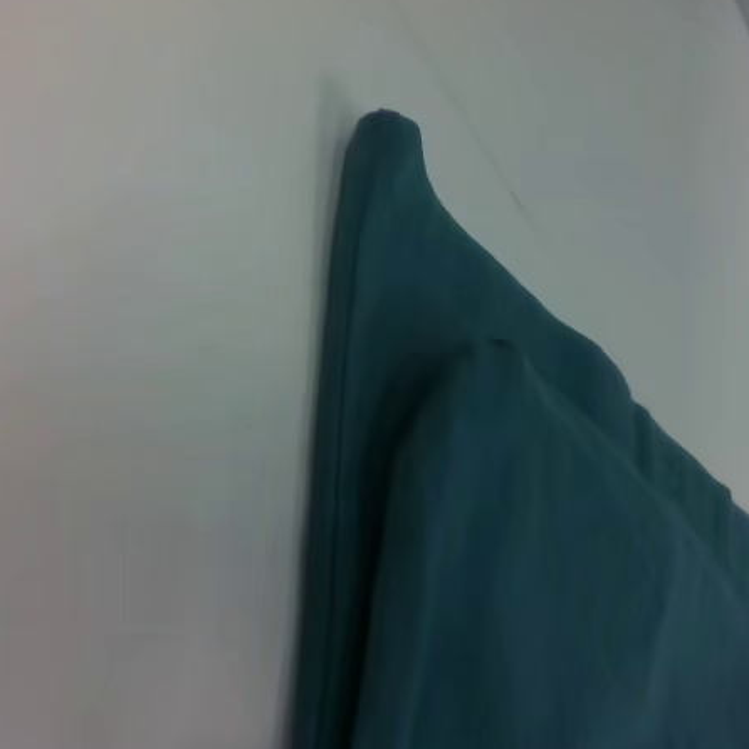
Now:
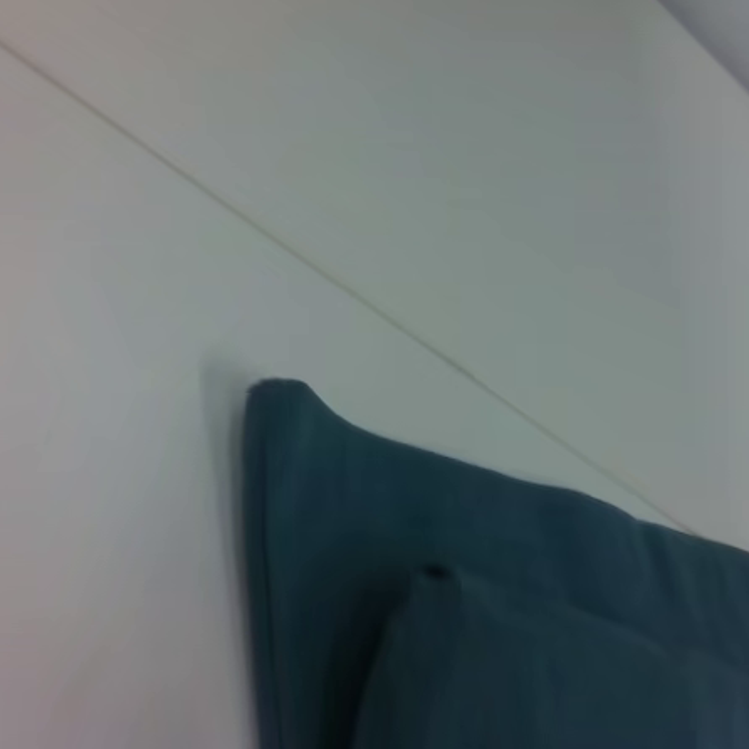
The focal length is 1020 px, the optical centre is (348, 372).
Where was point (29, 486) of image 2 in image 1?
[171, 98]
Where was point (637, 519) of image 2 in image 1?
[633, 398]
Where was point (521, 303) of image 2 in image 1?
[579, 168]
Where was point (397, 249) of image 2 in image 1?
[494, 63]
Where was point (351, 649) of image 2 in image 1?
[408, 384]
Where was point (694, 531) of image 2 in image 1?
[669, 431]
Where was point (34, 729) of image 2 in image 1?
[145, 317]
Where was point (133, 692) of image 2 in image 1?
[229, 329]
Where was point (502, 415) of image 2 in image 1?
[549, 256]
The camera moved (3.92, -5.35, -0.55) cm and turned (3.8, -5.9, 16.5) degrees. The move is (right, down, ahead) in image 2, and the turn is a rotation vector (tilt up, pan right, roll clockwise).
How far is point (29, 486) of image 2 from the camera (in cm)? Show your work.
Same point in image 1: (171, 98)
Lens distortion: small
With the camera's turn undone = (171, 98) rotated by (-3.8, 5.9, -16.5) degrees = (219, 217)
Disparity in y = 217 - 486 = -269 px
Pixels from centre = 217 - 372 = -155 px
Depth = (focal length * move down - pixels from centre * move ahead) / disparity = (1020 * (-5.35) - (-155) * (-0.55)) / (-269) = (-5457 - 85.25) / (-269) = -5542.25 / (-269) = 20.6 cm
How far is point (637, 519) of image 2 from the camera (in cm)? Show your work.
Same point in image 1: (633, 398)
Lens distortion: small
With the camera's turn undone = (633, 398) rotated by (-3.8, 5.9, -16.5) degrees = (754, 367)
Disparity in y = 367 - 519 = -152 px
Pixels from centre = 367 - 372 = -5 px
Depth = (focal length * move down - pixels from centre * move ahead) / disparity = (1020 * (-5.35) - (-5) * (-0.55)) / (-152) = (-5457 - 2.75) / (-152) = -5459.75 / (-152) = 35.9 cm
